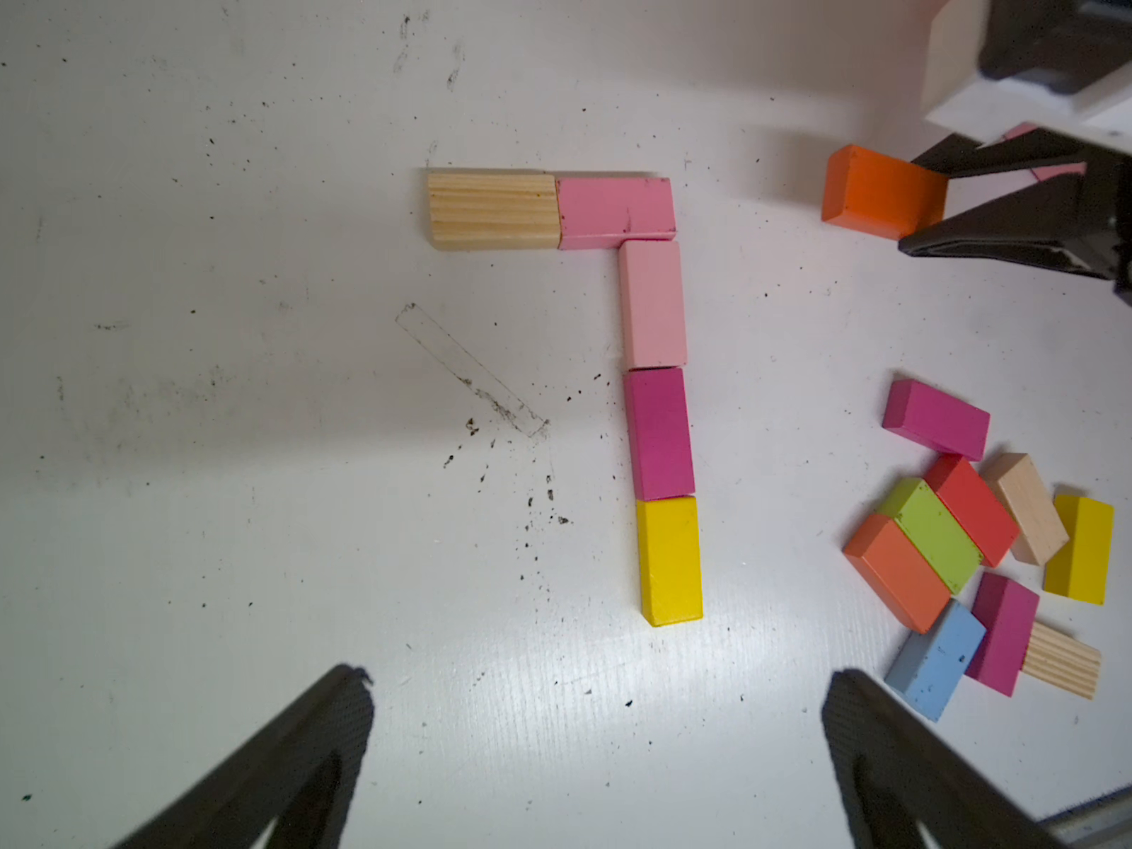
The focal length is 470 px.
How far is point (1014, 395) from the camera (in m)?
0.305
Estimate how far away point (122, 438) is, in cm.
19.9
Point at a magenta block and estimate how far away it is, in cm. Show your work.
Position in the image: (659, 434)
Opposite edges: (630, 437), (689, 430)
Size in pixels = sqrt((689 - 630)**2 + (437 - 430)**2) = 59 px
Real size ~ 3.1 cm
Depth = focal length * real size / size in pixels = 470 * 3.1 / 59 = 24.7 cm
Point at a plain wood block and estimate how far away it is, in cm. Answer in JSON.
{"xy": [493, 212], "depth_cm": 22.4}
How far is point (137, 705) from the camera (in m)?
0.196
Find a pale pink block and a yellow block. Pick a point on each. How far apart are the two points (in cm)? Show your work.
Pale pink block: at (652, 304), depth ~ 23.9 cm
Yellow block: at (668, 559), depth ~ 23.6 cm
Gap across the image ~ 12.0 cm
Depth gap = 23.9 - 23.6 = 0.3 cm
Distance = sqrt(gap across the image**2 + depth gap**2) = sqrt(12.0**2 + 0.3**2) = 12.0 cm
